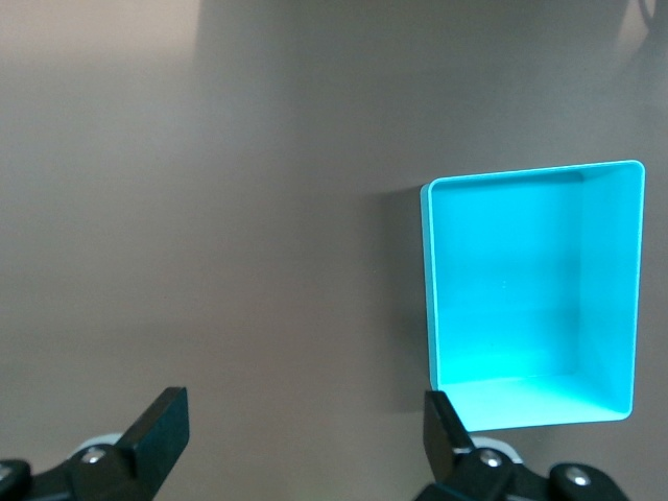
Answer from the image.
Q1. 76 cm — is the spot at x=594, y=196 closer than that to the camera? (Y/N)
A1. Y

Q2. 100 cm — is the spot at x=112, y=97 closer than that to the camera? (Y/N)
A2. Y

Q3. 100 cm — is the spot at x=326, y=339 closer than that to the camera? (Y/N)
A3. Y

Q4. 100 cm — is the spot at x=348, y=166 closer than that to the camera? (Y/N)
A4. Y

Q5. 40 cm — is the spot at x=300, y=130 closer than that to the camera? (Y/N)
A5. N

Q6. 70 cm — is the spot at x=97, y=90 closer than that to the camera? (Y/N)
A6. Y

